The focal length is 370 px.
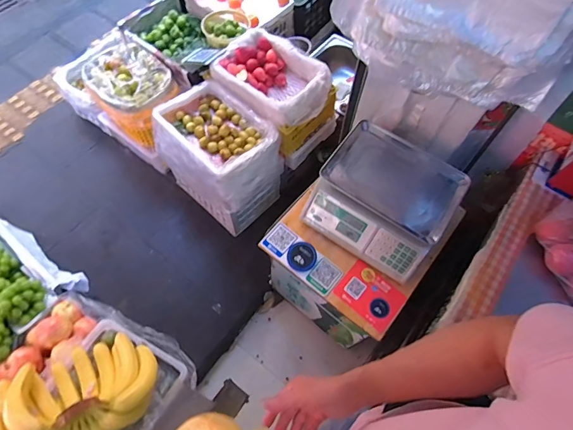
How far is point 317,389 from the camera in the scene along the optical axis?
0.528m

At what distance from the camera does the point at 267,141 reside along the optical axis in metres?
1.309

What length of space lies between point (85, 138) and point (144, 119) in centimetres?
65.5

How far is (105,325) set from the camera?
1.041 m

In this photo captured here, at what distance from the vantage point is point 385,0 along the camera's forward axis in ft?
2.070

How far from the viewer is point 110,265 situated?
1620 mm

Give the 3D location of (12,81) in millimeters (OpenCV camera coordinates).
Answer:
(-1628, -796, 2189)

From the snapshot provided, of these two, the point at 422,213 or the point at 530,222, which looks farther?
the point at 422,213

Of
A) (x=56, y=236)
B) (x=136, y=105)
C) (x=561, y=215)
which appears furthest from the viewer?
(x=56, y=236)

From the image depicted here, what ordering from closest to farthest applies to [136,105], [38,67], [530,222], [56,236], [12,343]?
[530,222] < [12,343] < [136,105] < [56,236] < [38,67]

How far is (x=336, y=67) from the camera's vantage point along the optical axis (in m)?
2.212

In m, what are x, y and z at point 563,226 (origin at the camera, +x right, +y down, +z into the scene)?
(0.577, 0.024, 0.765)

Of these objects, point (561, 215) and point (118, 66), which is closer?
point (561, 215)

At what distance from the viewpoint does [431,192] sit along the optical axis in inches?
39.60

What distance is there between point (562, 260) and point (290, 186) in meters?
1.132

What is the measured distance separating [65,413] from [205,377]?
0.727 meters

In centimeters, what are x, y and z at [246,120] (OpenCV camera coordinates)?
(-14.9, -35.5, 138.3)

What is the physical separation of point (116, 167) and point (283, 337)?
1178mm

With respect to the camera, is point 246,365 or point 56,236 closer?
point 246,365

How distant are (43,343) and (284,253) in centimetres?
81.7

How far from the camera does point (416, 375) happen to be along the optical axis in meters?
0.504

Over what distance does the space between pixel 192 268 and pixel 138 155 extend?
0.675 meters

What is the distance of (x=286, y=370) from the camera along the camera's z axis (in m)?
1.508
